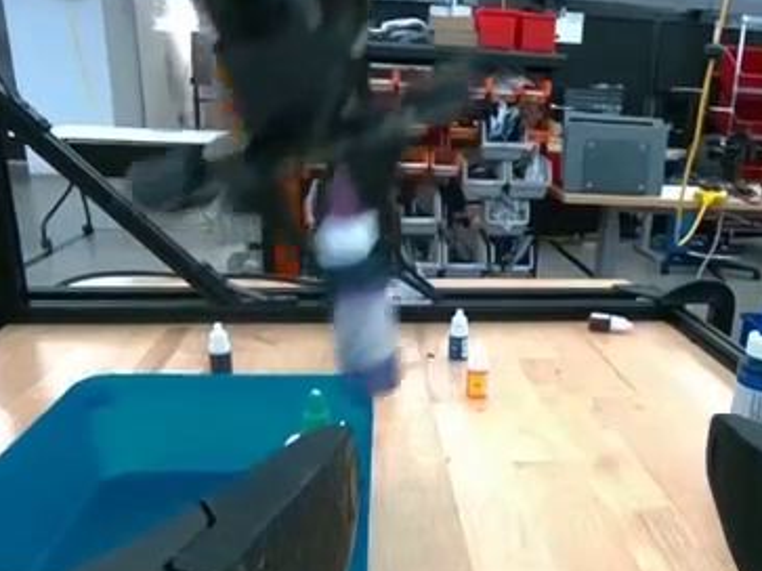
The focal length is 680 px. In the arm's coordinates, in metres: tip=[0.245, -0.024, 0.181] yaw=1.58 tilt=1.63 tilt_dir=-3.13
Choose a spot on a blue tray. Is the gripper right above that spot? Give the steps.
Blue tray: pixel (143, 439)
Going straight down, the gripper lands: below the picture
Offset right in the picture ≈ -0.218 m
Offset up in the picture ≈ 0.298 m
Picture right, in the arm's axes = (cos(yaw), sin(yaw)) = (cos(1.58), sin(1.58)) = (-0.009, 1.000)
Picture up, in the arm's axes = (-sin(yaw), cos(yaw)) = (-1.000, -0.009)
Move = offset right × picture right + offset up × picture up = -0.218 × (-0.009, 1.000) + 0.298 × (-1.000, -0.009) = (-0.296, -0.221) m
Goal = tip + move = (0.245, -0.024) + (-0.296, -0.221) = (-0.051, -0.245) m
Distance to move = √((-0.296)² + (-0.221)²) = 0.369 m
Lined up (within 0.02 m)? 0.369 ≥ 0.02, so no
